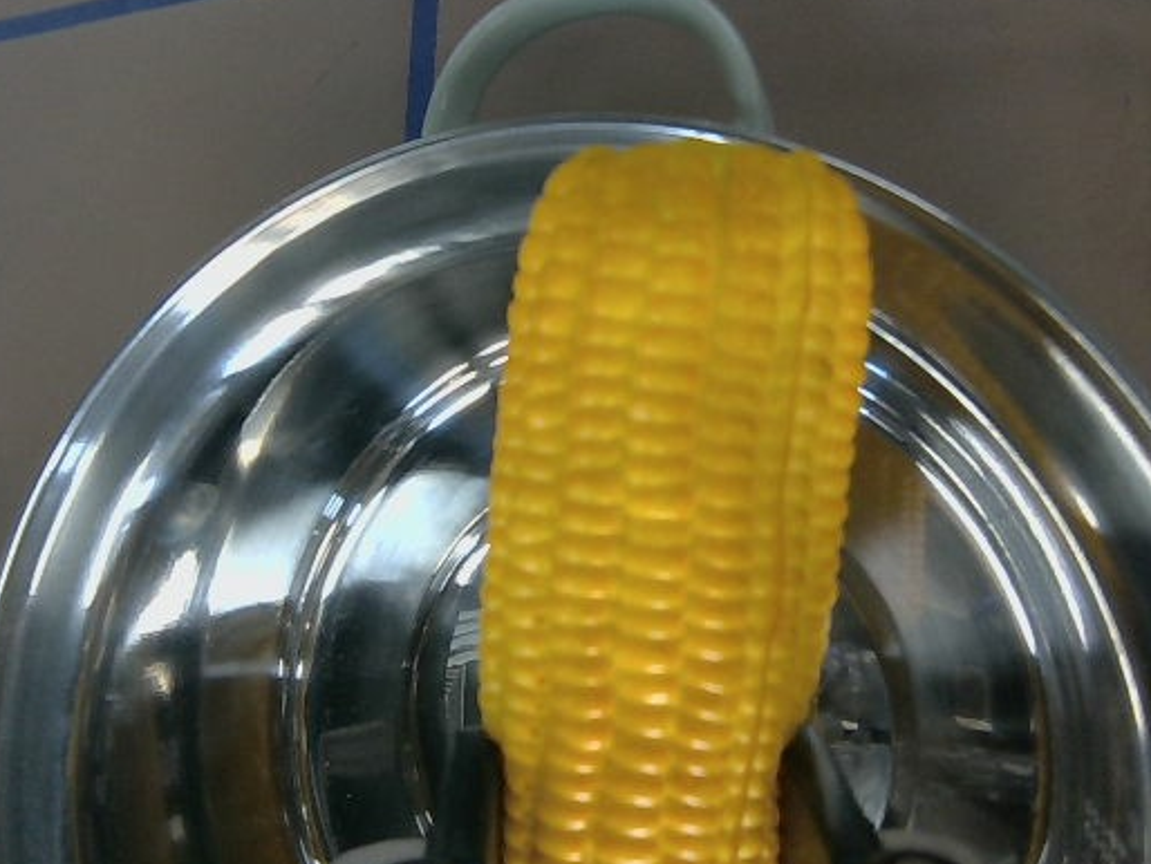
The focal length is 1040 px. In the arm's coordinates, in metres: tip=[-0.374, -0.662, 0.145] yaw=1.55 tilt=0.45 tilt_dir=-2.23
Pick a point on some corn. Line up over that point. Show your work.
Corn: at (695, 278)
Going straight down, the gripper lands at: (630, 789)
Offset right in the picture ≈ 0.018 m
Offset up in the picture ≈ 0.073 m
Picture right, in the arm's axes = (cos(yaw), sin(yaw)) = (cos(1.55), sin(1.55)) = (0.021, 1.000)
Picture up, in the arm's axes = (-sin(yaw), cos(yaw)) = (-1.000, 0.021)
Move = offset right · picture right + offset up · picture up = 0.018 · (0.021, 1.000) + 0.073 · (-1.000, 0.021) = (-0.073, 0.020) m
New position = tip + move = (-0.374, -0.662) + (-0.073, 0.020) = (-0.447, -0.642) m
Length of the move = √((-0.073)² + 0.020²) = 0.076 m
Lined up already (within 0.02 m)? 0.076 ≥ 0.02, so no
